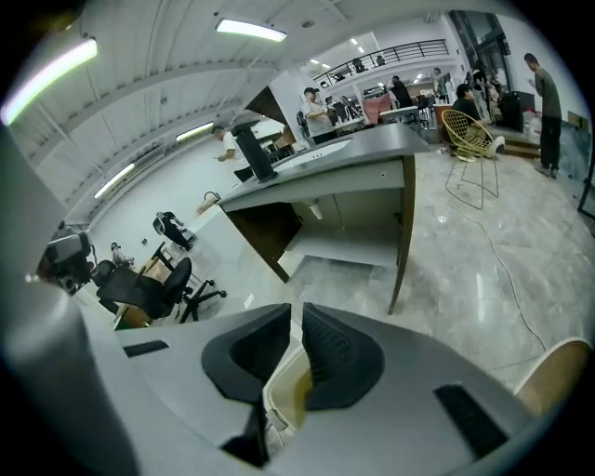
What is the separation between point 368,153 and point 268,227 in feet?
2.56

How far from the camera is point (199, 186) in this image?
13.327ft

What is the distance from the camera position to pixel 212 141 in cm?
400.5

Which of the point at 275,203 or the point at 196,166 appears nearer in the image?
the point at 275,203

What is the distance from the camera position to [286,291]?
100.9cm

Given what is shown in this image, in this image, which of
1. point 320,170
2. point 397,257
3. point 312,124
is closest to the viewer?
point 320,170

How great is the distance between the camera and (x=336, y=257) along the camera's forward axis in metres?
0.77

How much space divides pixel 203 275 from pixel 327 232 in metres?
1.91

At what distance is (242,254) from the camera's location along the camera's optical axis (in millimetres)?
1740

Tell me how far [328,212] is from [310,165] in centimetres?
65.7

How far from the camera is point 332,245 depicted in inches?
33.65

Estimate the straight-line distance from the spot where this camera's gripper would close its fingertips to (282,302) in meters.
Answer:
0.95

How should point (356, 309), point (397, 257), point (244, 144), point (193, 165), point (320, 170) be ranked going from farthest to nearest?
point (193, 165)
point (356, 309)
point (397, 257)
point (244, 144)
point (320, 170)

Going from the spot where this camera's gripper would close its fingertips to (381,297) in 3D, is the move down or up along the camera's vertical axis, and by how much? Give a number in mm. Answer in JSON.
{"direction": "down", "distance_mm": 294}

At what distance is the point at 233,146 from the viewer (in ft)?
5.56

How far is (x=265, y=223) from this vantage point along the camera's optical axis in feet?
2.93

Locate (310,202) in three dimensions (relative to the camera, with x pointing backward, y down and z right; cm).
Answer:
(-58.0, -14.1, 5.7)

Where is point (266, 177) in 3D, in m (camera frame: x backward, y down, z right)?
(-0.397, -0.175, -0.093)

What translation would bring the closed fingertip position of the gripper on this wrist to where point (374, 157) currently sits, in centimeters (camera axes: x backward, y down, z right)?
(-9.5, -18.5, 13.6)

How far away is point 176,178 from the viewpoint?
348.7cm

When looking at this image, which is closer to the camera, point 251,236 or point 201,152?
point 251,236

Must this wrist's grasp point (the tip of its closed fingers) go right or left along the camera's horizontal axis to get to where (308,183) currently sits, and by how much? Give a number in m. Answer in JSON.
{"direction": "right", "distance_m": 0.032}

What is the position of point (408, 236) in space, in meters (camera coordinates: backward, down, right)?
(-0.275, 0.002, 0.257)

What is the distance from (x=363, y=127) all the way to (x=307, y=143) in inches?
49.67

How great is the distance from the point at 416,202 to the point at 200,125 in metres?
5.07

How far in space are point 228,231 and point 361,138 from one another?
182.3cm

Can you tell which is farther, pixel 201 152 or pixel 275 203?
pixel 201 152
